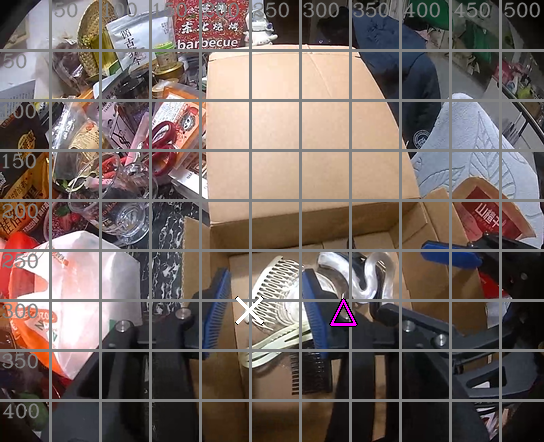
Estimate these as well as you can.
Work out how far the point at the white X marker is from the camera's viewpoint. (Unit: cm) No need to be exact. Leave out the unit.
22
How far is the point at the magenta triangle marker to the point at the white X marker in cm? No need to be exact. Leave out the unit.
16
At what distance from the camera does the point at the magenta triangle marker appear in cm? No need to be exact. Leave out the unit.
8
